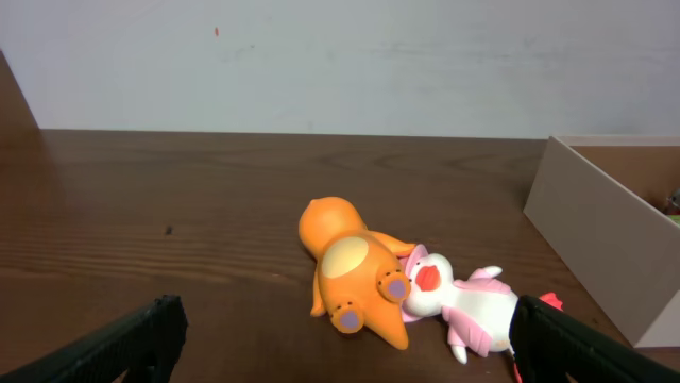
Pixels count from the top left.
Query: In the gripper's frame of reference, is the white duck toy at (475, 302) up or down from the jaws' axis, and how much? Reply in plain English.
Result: The up/down move of the end effector in its own frame that lines it up with the white duck toy at (475, 302) is 0.115 m down.
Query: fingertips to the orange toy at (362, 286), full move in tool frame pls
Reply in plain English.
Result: Measured from the fingertips in the gripper's own frame, the orange toy at (362, 286) lies 0.014 m right, 0.096 m down and 0.119 m forward.
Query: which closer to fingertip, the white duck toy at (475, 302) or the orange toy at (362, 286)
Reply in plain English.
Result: Between the white duck toy at (475, 302) and the orange toy at (362, 286), the end effector is closest to the orange toy.
